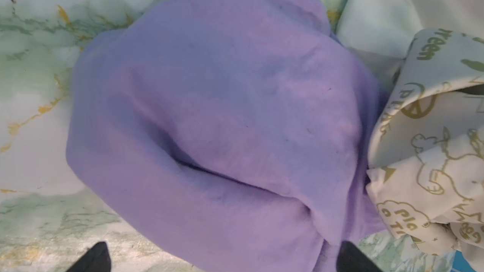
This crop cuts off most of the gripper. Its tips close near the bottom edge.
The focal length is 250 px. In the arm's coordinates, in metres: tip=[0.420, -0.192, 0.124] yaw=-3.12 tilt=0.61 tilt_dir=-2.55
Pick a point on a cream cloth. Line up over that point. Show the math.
Cream cloth: pixel (468, 187)
Where the gripper would land: (171, 196)
Error right in the image ≈ 0.179 m
Error up in the image ≈ -0.011 m (measured parallel to the ground, though from here the point appears above the landing spot)
Image right, in the arm's axes = (cos(yaw), sin(yaw)) = (cos(-3.12), sin(-3.12)) = (-1.000, -0.022)
Image up, in the arm's axes = (-sin(yaw), cos(yaw)) = (0.022, -1.000)
Move = error right × image right + error up × image up = 0.179 × (-1.000, -0.022) + (-0.011) × (0.022, -1.000) = (-0.179, 0.007) m
Goal = tip + move = (0.420, -0.192) + (-0.179, 0.007) = (0.241, -0.185) m
Distance to move = √((-0.179)² + 0.007²) = 0.179 m
Lined up to begin with (within 0.02 m)? 0.179 ≥ 0.02, so no
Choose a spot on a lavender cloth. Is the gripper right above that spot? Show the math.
Lavender cloth: pixel (225, 114)
Where the gripper would land: (171, 196)
Error right in the image ≈ 0.028 m
Error up in the image ≈ 0.040 m
Image right, in the arm's axes = (cos(yaw), sin(yaw)) = (cos(-3.12), sin(-3.12)) = (-1.000, -0.022)
Image up, in the arm's axes = (-sin(yaw), cos(yaw)) = (0.022, -1.000)
Move = error right × image right + error up × image up = 0.028 × (-1.000, -0.022) + 0.040 × (0.022, -1.000) = (-0.027, -0.041) m
Goal = tip + move = (0.420, -0.192) + (-0.027, -0.041) = (0.393, -0.233) m
Distance to move = √((-0.027)² + (-0.041)²) = 0.049 m
Lined up (within 0.02 m)? 0.049 ≥ 0.02, so no
